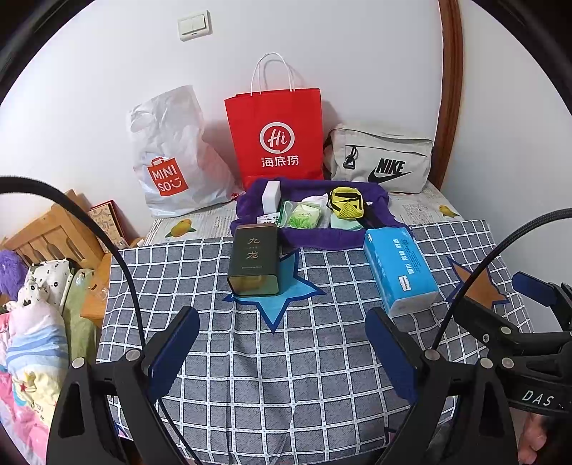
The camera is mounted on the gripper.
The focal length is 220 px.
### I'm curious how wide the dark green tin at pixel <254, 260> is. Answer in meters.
0.080 m

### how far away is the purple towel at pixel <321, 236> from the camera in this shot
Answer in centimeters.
41.7 cm

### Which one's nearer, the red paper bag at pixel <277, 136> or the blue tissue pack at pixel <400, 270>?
The blue tissue pack

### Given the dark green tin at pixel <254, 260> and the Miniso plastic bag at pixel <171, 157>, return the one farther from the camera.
The Miniso plastic bag

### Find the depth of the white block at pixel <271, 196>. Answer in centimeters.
48.8 cm

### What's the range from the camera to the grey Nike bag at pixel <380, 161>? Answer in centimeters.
51.4 cm

